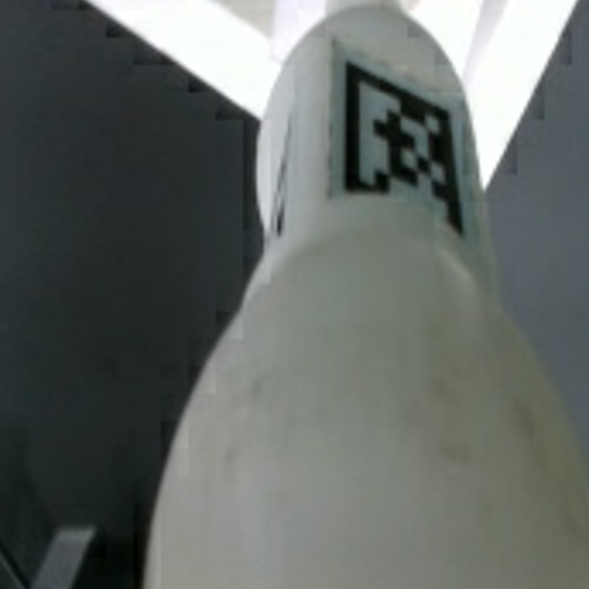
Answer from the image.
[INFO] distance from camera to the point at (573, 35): 213 mm
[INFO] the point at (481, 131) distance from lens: 202 mm
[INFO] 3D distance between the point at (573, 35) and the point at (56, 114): 229 mm
